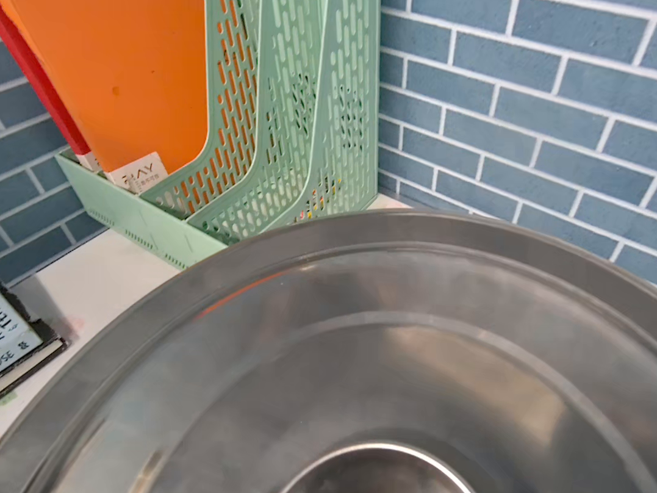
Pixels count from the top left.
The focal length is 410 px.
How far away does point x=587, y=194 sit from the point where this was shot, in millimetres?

461 millimetres

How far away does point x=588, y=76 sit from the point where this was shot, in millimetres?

402 millimetres

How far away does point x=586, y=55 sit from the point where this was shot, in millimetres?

392 millimetres

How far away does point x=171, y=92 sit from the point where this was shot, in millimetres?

542 millimetres

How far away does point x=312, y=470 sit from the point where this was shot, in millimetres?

100 millimetres

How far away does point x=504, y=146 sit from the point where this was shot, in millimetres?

491 millimetres

